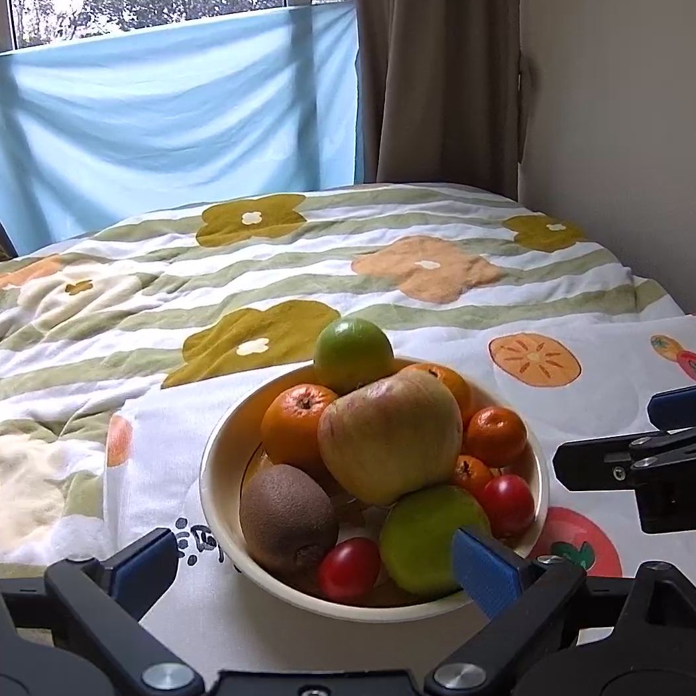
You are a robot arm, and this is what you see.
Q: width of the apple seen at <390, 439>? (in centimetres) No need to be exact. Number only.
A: 7
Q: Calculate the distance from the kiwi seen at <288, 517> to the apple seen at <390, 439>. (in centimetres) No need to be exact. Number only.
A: 6
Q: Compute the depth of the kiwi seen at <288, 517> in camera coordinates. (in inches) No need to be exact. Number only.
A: 10
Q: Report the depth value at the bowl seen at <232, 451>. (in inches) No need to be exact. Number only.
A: 12
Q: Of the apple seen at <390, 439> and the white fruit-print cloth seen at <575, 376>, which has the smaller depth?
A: apple
